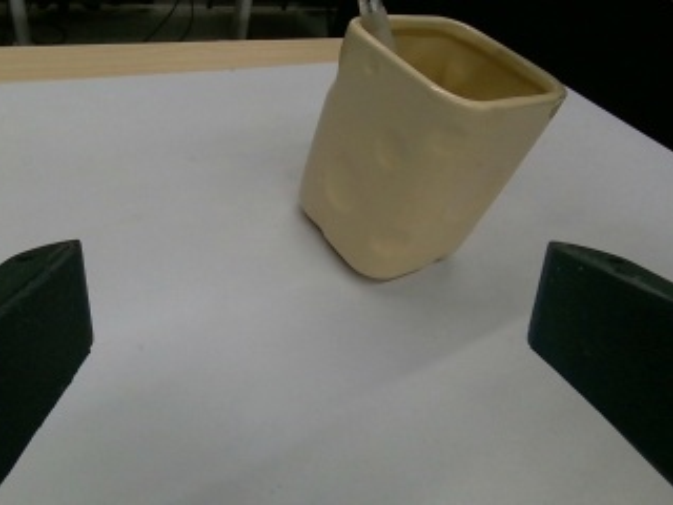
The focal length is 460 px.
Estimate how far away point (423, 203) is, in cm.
20.5
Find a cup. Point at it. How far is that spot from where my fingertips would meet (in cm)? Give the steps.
Where the fingertips would meet: pixel (320, 260), depth ≈ 11.2 cm
Cup: pixel (442, 106), depth ≈ 17.4 cm
Ahead = object depth - fingertip depth = 17.4 - 11.2 = 6.2 cm
Right of the fingertips ≈ 5.2 cm
Down from the fingertips ≈ -5.8 cm
Straight-line distance = √(ahead² + right² + down²) = √(6.2² + 5.2² + (-5.8)²) = 10.0 cm
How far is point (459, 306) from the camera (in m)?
0.250
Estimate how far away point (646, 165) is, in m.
0.425
